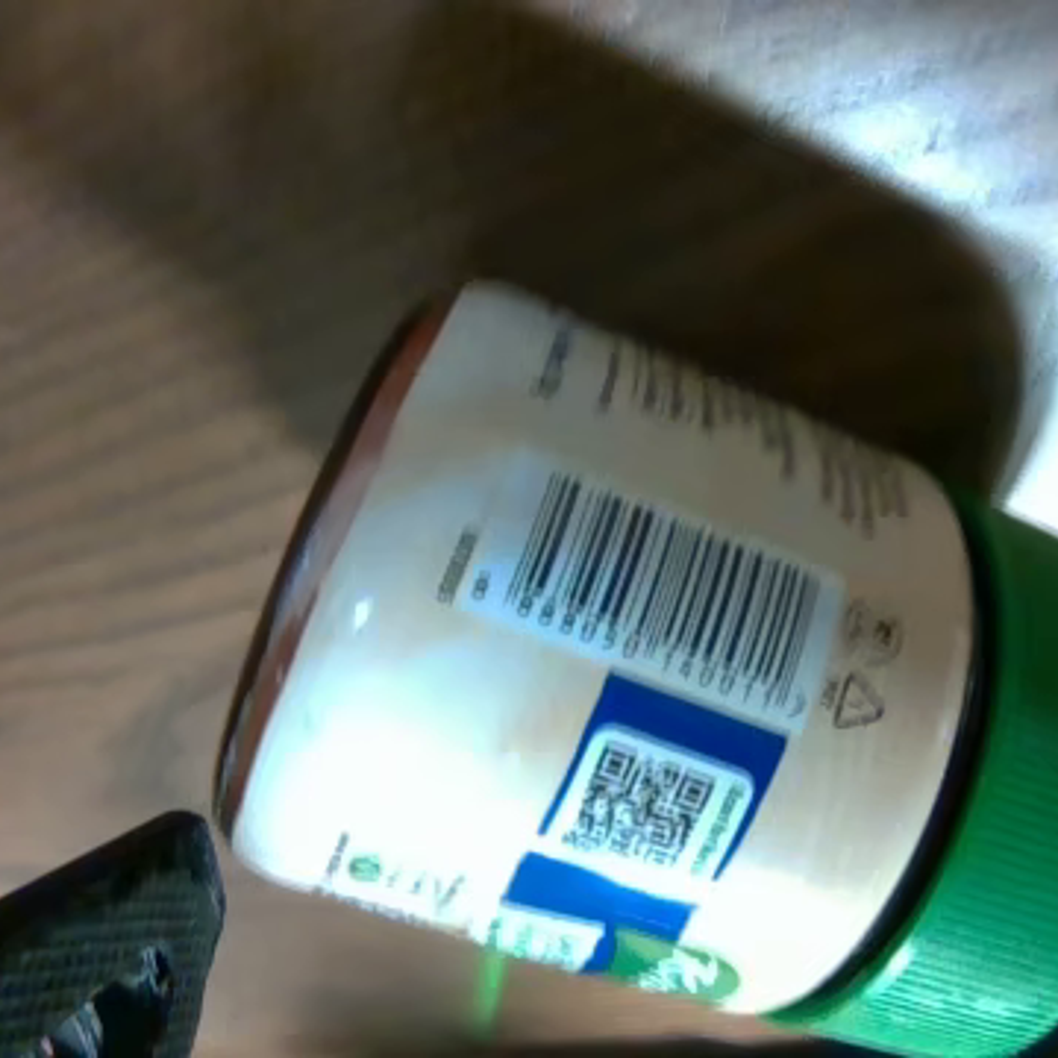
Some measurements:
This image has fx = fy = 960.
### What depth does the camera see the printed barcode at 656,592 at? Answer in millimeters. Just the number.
82

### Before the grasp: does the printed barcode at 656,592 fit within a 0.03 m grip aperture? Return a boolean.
True

